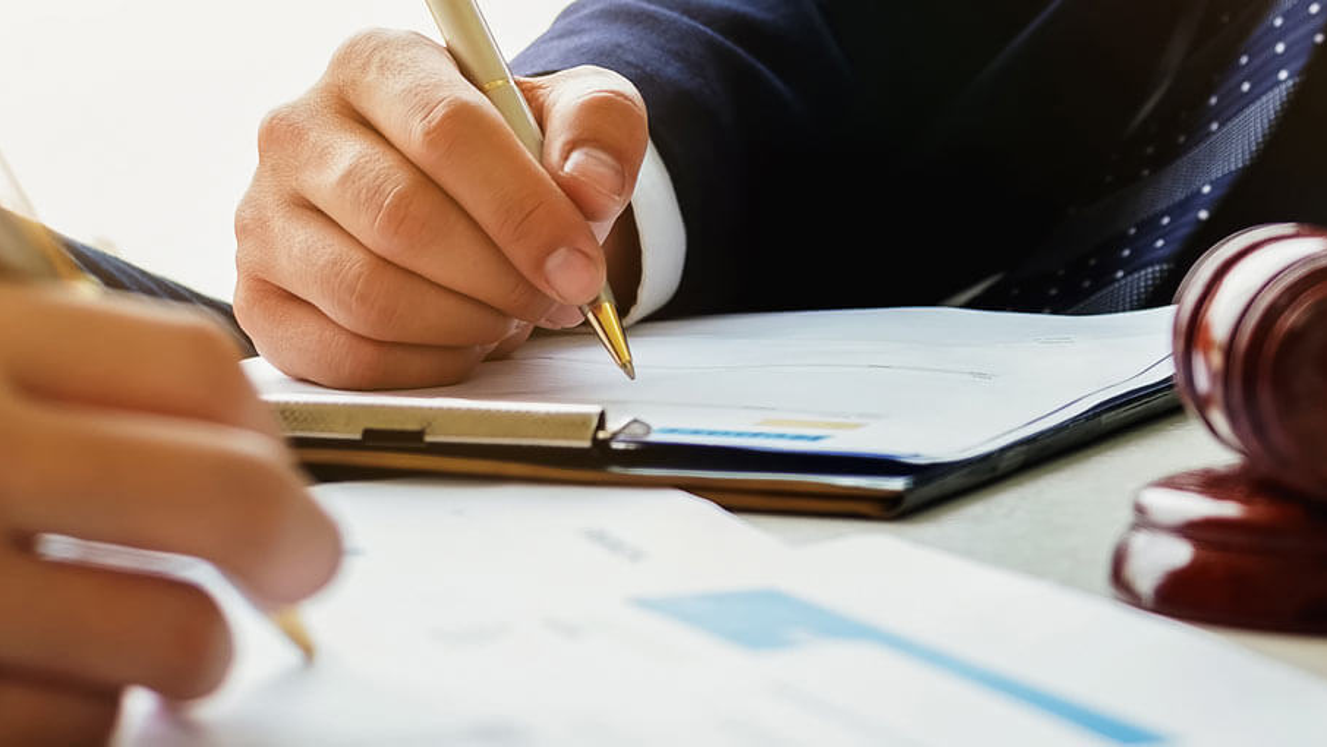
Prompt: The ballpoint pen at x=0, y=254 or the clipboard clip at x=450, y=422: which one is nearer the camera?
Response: the ballpoint pen

